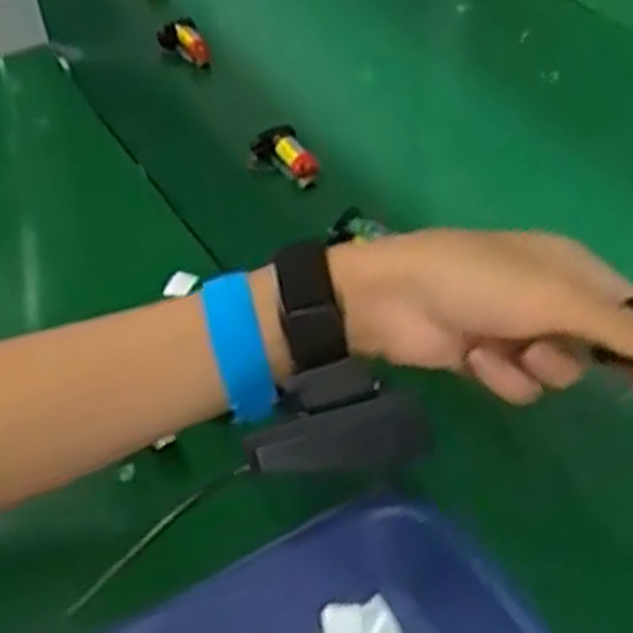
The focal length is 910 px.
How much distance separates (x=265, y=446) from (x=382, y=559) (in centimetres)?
9.4

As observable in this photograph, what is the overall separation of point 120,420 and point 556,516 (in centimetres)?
42.4

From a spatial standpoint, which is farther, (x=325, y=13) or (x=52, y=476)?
(x=325, y=13)

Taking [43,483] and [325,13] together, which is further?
[325,13]

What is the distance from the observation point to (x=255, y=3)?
42.08 inches

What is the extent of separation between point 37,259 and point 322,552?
1.194ft

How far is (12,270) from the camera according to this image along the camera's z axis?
655mm

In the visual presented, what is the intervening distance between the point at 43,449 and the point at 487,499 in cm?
40.3

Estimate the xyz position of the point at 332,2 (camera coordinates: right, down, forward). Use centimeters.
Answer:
(1.8, -37.5, 106.6)

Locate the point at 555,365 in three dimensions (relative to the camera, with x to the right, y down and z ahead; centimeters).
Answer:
(10.2, 2.0, 39.3)

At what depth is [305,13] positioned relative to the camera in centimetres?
109.4

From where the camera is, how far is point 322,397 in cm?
34.4

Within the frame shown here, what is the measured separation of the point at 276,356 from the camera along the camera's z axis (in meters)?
0.361

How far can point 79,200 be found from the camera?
654 mm

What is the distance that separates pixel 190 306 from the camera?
365mm

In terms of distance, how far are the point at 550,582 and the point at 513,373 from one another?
361 mm

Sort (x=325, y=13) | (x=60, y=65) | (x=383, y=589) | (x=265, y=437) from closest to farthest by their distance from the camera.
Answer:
(x=265, y=437), (x=383, y=589), (x=60, y=65), (x=325, y=13)

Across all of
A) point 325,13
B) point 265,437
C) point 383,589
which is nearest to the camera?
point 265,437

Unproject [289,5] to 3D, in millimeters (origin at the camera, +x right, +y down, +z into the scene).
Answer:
(-33, -380, 1090)

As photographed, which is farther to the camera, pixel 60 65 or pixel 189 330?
pixel 60 65

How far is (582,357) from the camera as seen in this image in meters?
0.393

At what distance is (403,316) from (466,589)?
0.408ft

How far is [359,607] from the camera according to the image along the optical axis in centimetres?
39.4
